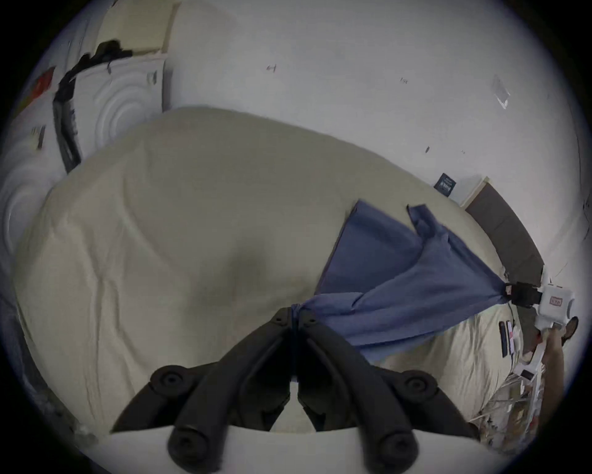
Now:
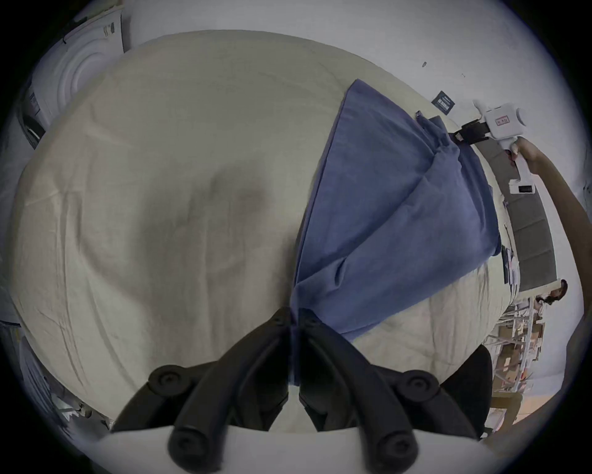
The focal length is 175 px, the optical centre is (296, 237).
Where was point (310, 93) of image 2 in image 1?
[320, 224]
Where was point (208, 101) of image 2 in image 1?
[232, 233]
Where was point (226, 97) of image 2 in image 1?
[248, 230]
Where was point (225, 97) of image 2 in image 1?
[247, 230]
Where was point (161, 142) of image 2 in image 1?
[192, 271]
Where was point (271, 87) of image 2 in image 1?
[286, 219]
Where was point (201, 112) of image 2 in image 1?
[226, 246]
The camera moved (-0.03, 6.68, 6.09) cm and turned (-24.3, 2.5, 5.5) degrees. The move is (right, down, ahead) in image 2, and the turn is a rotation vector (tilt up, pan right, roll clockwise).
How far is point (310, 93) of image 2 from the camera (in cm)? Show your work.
In image 1: (320, 224)
Lens distortion: too large to triangulate
Estimated depth ≈ 19.8 cm
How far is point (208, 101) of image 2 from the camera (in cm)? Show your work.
In image 1: (232, 233)
Lens distortion: too large to triangulate
Estimated depth ≈ 14.6 cm
